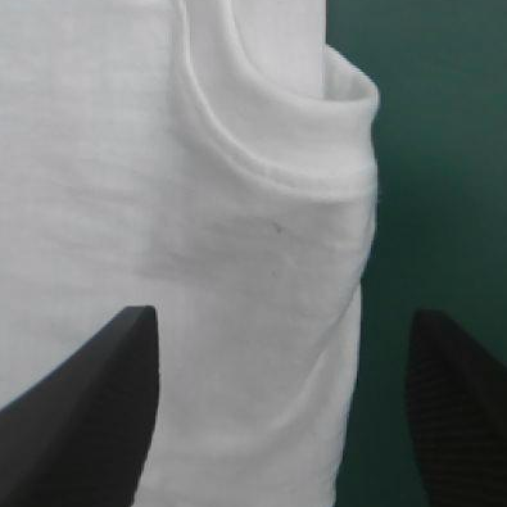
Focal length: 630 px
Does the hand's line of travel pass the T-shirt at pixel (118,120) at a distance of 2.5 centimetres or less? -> No.
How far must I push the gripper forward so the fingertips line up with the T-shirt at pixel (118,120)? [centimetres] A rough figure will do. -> Approximately 8 centimetres.
